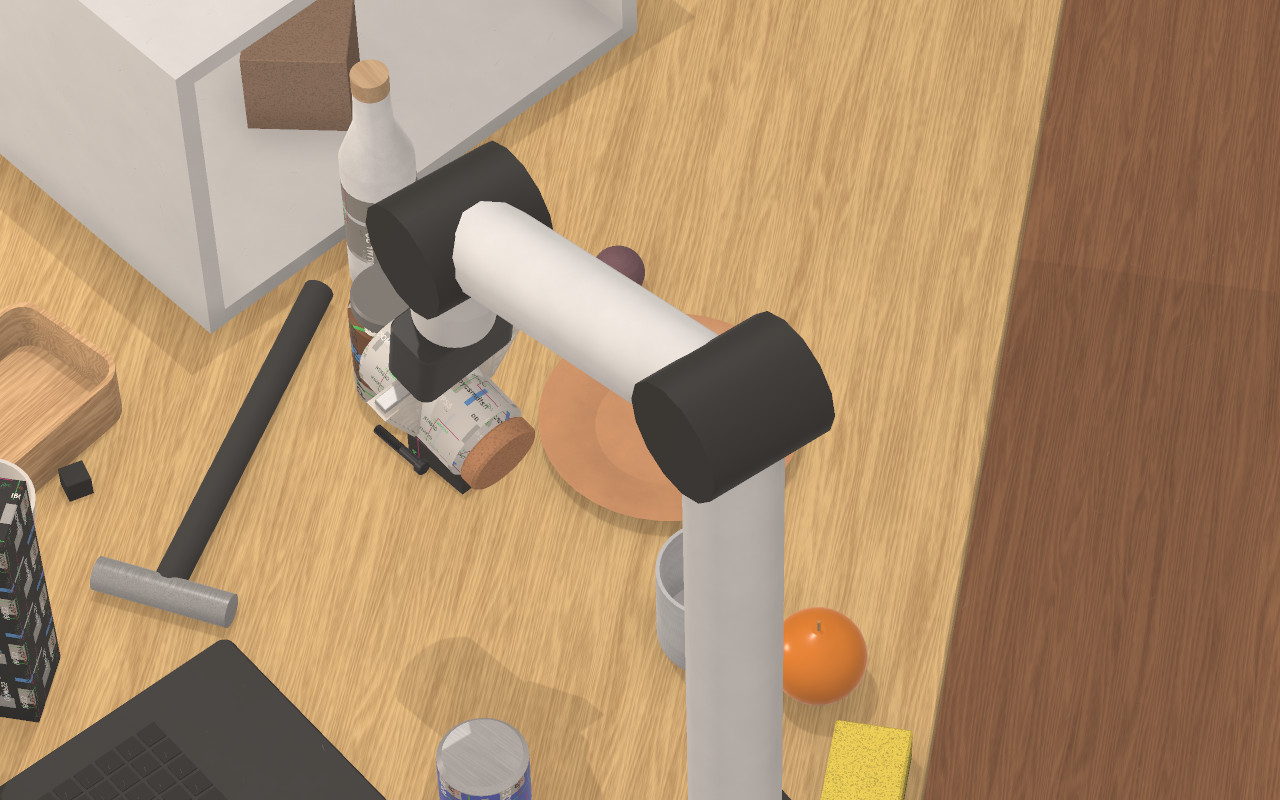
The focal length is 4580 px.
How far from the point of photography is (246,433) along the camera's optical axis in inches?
139.27

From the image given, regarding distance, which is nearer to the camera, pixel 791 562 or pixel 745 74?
pixel 791 562

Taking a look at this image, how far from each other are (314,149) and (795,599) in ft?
1.93

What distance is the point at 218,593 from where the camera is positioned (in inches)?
135.45

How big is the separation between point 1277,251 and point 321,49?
1328mm

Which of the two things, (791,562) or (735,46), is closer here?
(791,562)

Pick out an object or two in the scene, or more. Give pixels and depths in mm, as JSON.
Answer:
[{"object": "bolt", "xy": [403, 450], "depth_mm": 3543}, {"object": "hammer", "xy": [219, 484], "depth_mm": 3507}]

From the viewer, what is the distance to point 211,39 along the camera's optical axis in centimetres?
342.4

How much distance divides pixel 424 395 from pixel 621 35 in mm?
751

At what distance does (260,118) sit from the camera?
3.73m

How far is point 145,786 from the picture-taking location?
3.35m

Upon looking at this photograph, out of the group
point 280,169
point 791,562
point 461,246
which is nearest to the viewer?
point 461,246

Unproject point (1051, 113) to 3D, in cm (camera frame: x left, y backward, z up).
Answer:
(-42.9, -477.1, 29.9)

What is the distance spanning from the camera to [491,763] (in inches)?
127.00

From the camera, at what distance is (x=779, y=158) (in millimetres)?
3737

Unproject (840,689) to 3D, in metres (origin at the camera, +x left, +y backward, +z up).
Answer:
(-0.147, -3.363, -0.213)

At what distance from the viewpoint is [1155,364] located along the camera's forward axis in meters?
4.56

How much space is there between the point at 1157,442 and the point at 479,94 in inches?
40.06
